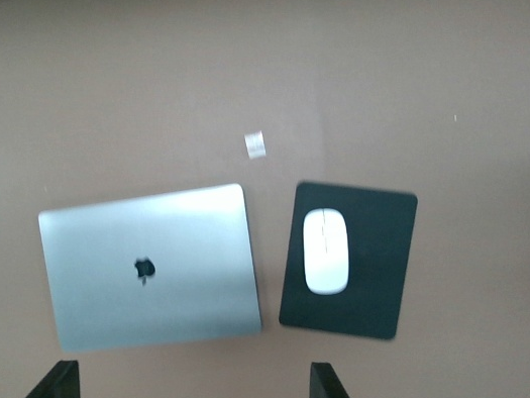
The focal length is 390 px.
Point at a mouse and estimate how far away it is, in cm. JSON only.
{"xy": [323, 226], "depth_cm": 53.2}
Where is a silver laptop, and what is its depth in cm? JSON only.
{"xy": [154, 269], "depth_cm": 55.5}
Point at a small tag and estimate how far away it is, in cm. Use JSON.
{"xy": [253, 140], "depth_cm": 53.7}
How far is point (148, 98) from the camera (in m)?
0.548
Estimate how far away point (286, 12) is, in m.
0.520
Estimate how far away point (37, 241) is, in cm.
58.1
